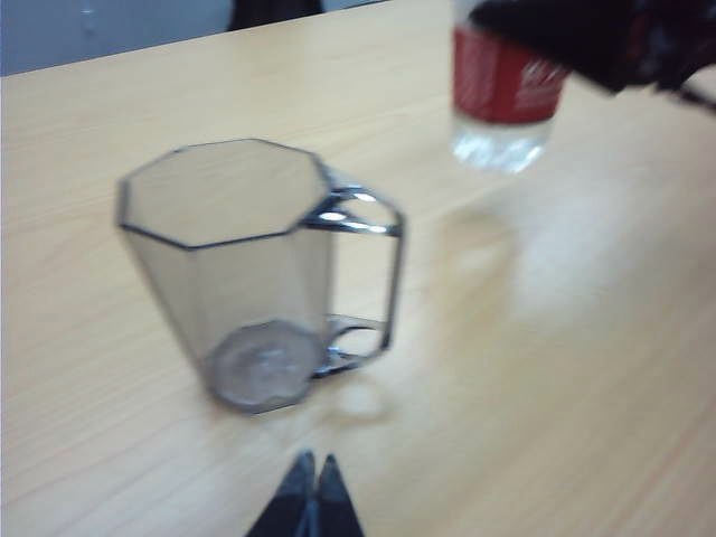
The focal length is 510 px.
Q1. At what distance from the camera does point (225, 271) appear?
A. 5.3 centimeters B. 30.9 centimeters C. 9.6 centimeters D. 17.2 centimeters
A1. D

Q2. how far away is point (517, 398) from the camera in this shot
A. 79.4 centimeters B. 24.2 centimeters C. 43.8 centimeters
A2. B

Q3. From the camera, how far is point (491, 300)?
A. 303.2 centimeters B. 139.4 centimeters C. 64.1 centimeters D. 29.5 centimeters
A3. D

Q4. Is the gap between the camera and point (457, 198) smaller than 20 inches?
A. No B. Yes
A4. B

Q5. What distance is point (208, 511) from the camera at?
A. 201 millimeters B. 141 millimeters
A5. A

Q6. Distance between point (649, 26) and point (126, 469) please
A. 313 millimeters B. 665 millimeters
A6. A

